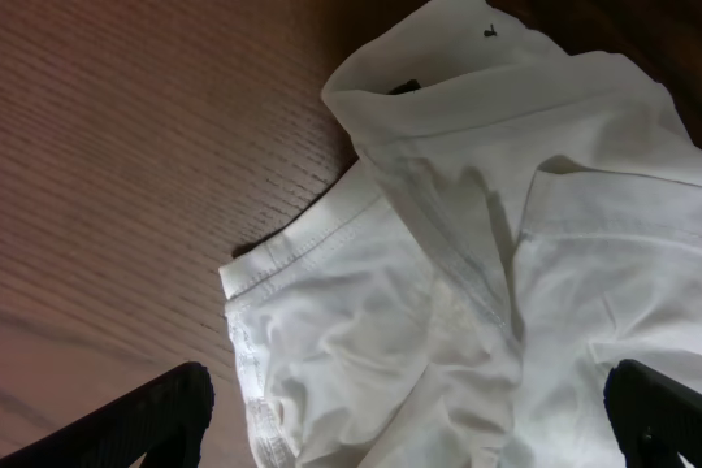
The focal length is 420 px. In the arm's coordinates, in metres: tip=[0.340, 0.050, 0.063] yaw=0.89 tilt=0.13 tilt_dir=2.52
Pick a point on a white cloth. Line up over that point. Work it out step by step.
White cloth: at (544, 246)
Going straight down, the gripper lands at: (409, 264)
Error right in the image ≈ 0.044 m
Error up in the image ≈ 0.016 m
Image right, in the arm's axes = (cos(yaw), sin(yaw)) = (cos(0.89), sin(0.89)) = (0.629, 0.777)
Image up, in the arm's axes = (-sin(yaw), cos(yaw)) = (-0.777, 0.629)
Move = error right * image right + error up * image up = 0.044 * (0.629, 0.777) + 0.016 * (-0.777, 0.629) = (0.015, 0.044) m
Target = tip + move = (0.340, 0.050) + (0.015, 0.044) = (0.355, 0.094) m
Length of the move = sqrt(0.015^2 + 0.044^2) = 0.046 m
Lined up before moving (within 0.02 m)? 0.046 >= 0.02, so no
